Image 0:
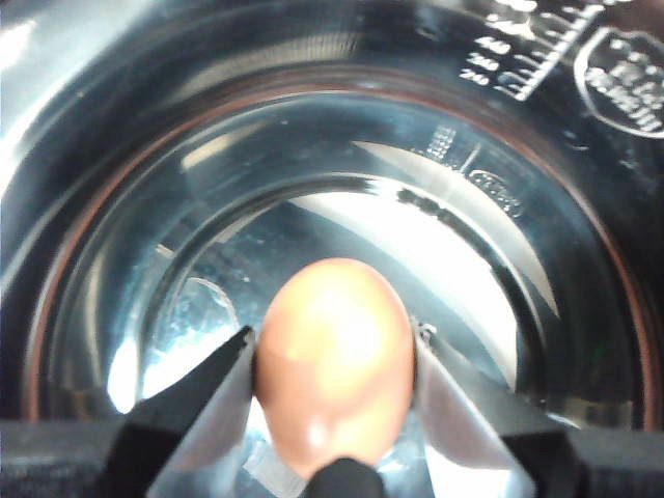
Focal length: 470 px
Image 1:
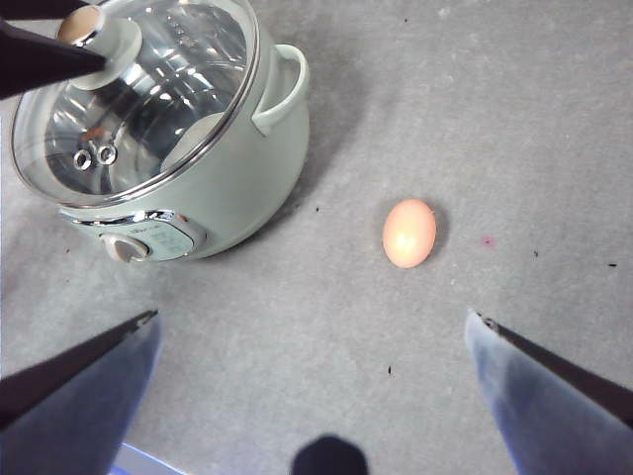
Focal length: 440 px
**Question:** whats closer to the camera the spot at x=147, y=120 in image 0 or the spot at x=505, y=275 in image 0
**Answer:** spot at x=147, y=120 in image 0

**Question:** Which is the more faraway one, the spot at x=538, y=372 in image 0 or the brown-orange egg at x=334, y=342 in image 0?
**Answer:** spot at x=538, y=372 in image 0

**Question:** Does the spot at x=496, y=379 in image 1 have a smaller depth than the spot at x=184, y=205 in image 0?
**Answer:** yes

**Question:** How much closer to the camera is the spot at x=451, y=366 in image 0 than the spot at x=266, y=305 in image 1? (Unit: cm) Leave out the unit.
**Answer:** 30.3

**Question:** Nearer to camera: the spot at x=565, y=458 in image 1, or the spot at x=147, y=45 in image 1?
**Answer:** spot at x=565, y=458 in image 1

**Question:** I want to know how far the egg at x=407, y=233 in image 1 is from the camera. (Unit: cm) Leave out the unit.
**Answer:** 35.7

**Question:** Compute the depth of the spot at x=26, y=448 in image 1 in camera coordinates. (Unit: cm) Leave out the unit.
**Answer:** 7.4

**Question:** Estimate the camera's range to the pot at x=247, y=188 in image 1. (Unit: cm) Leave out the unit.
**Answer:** 37.2

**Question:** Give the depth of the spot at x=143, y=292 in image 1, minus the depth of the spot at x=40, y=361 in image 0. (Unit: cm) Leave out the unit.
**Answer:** 32.3

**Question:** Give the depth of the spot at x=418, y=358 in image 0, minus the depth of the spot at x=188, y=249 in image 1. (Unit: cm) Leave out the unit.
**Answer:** -26.4

